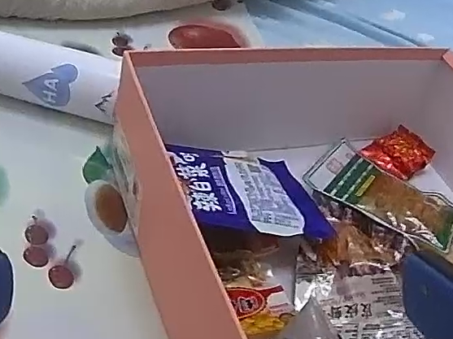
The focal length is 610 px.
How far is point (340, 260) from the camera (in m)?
0.442
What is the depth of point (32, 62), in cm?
54.0
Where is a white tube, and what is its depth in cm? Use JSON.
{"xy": [18, 67], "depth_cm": 53.9}
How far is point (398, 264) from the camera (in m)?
0.433
